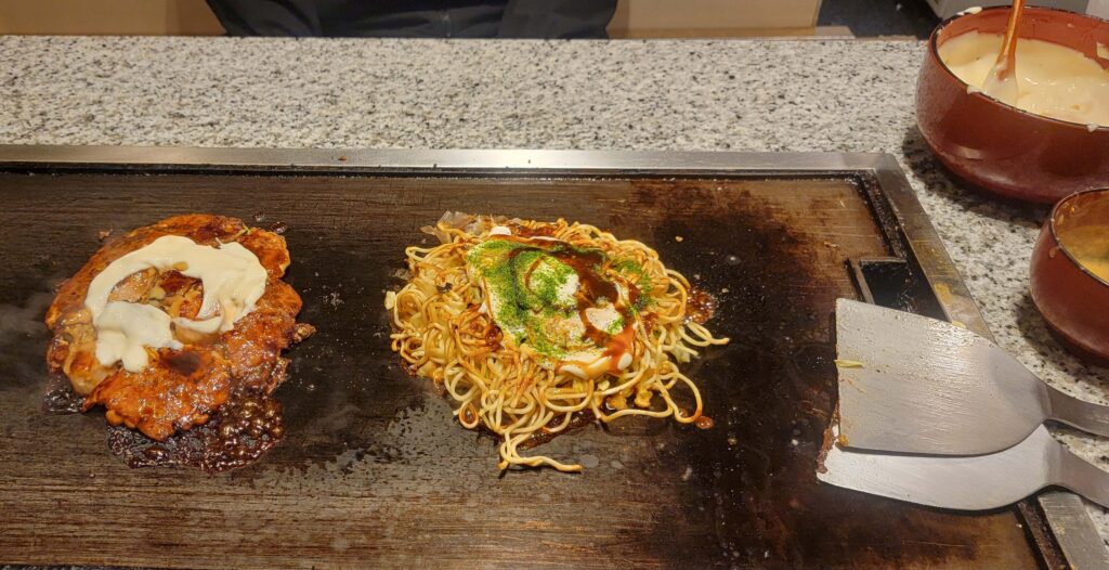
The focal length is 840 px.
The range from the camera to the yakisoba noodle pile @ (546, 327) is 61.7 centimeters.
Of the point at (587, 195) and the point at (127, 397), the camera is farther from the point at (587, 195).
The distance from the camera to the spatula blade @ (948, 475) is 55.1 centimeters.
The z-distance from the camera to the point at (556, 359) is 60.1 centimeters.
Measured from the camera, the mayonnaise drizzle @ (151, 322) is 61.4 centimeters away.
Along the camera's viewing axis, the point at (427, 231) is 70.4 centimeters out.
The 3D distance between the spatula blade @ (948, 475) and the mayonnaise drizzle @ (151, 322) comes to 56.4 centimeters.
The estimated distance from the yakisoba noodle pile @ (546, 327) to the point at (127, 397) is 29.6 centimeters.
